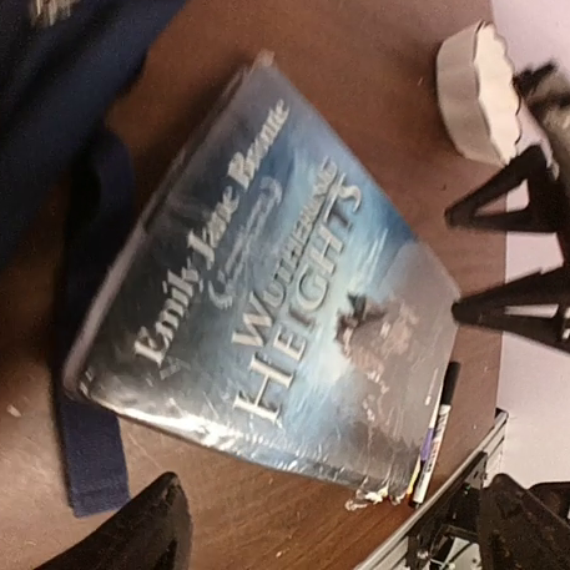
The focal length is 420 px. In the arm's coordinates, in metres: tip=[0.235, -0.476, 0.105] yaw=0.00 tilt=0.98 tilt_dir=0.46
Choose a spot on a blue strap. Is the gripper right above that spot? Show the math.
Blue strap: pixel (102, 182)
Going straight down, the gripper lands at: (181, 430)
Gap right in the image ≈ -0.020 m
Gap up in the image ≈ 0.085 m
Image right, in the arm's axes = (cos(yaw), sin(yaw)) = (cos(0.00), sin(0.00)) = (1.000, 0.000)
Image up, in the arm's axes = (-sin(yaw), cos(yaw)) = (0.000, 1.000)
Move = gap right · image right + gap up · image up = -0.020 · (1.000, 0.000) + 0.085 · (0.000, 1.000) = (-0.020, 0.085) m
New position = tip + move = (0.235, -0.476) + (-0.020, 0.085) = (0.215, -0.391) m
Distance to move = √((-0.020)² + 0.085²) = 0.087 m
Lined up (within 0.02 m)? 0.087 ≥ 0.02, so no
